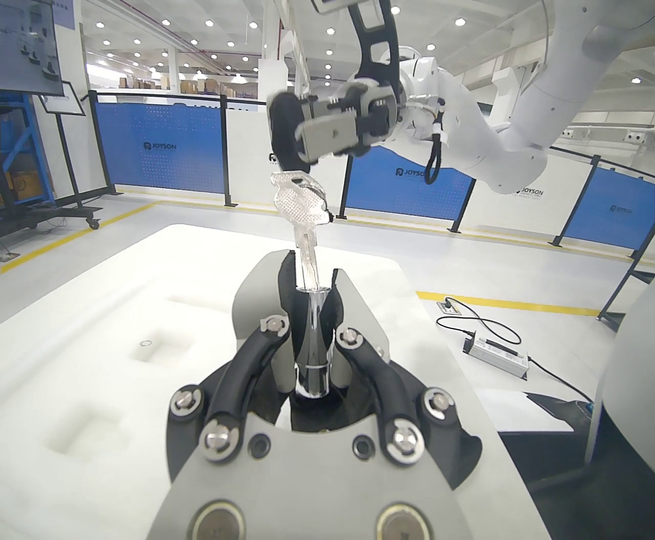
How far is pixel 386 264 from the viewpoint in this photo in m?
0.610

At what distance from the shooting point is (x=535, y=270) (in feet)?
7.311

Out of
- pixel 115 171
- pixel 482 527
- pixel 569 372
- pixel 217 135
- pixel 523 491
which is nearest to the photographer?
pixel 482 527

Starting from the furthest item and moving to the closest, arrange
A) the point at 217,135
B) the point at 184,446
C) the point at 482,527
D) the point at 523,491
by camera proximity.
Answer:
the point at 217,135, the point at 523,491, the point at 482,527, the point at 184,446

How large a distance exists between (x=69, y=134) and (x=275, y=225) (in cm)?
236.0

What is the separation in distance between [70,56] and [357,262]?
380.1cm

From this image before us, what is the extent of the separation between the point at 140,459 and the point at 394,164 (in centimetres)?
311.3

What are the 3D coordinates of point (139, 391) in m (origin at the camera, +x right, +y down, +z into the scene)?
(-0.148, 0.100, 0.202)

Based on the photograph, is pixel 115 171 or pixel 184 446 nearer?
pixel 184 446

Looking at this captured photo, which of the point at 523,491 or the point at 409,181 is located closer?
the point at 523,491

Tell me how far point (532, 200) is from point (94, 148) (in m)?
5.306

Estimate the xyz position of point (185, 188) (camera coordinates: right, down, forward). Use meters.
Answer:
(-1.571, -1.063, 2.977)

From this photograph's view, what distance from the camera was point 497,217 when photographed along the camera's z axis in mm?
3020

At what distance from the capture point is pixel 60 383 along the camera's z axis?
0.193 meters

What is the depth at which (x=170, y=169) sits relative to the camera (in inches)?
112.49

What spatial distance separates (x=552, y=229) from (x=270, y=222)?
3594 millimetres

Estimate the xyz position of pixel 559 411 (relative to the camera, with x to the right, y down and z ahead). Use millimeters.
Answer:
(597, 331, 541)

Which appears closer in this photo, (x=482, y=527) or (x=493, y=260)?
(x=482, y=527)

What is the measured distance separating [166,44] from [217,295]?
5.826 m

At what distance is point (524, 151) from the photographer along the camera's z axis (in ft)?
1.228

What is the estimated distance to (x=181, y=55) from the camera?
14.253ft

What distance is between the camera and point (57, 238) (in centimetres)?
181.9

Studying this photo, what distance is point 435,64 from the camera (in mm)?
263
